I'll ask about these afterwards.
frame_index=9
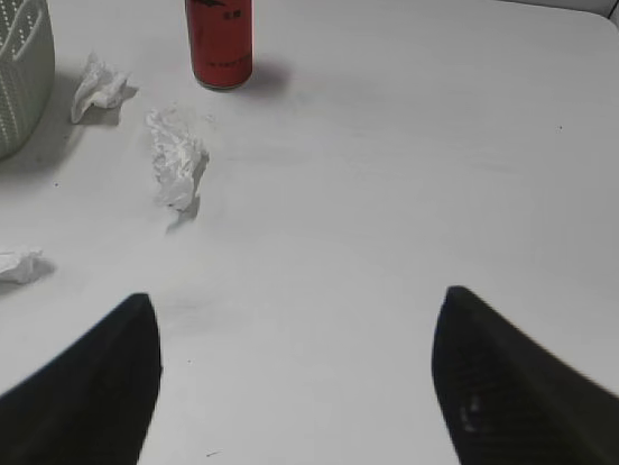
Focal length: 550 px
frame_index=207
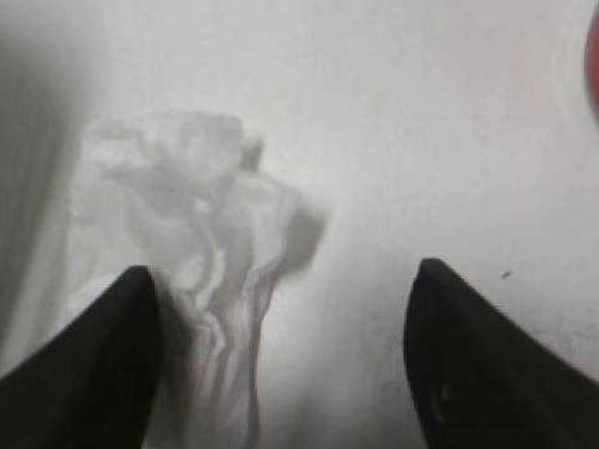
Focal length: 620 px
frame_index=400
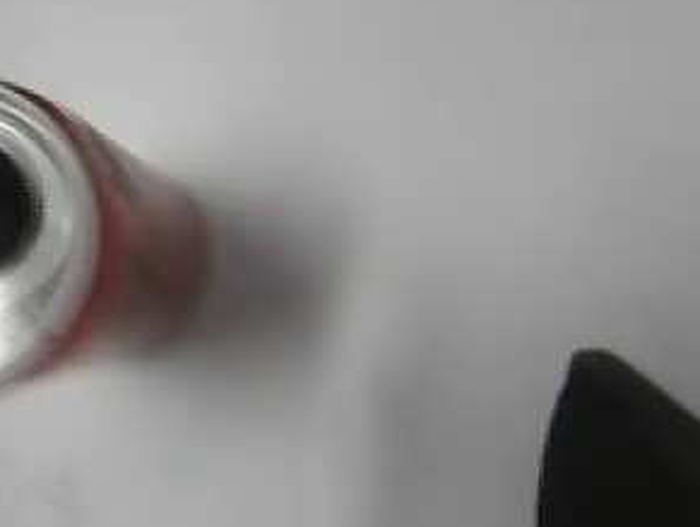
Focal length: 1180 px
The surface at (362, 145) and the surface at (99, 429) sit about 0.104 m from each other.
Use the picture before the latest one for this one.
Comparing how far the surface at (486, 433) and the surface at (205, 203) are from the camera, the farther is the surface at (205, 203).
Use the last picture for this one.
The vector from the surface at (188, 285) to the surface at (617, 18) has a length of 0.132 m.
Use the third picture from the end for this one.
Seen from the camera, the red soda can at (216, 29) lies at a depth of 0.435 m.
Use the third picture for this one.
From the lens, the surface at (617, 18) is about 0.315 m away.
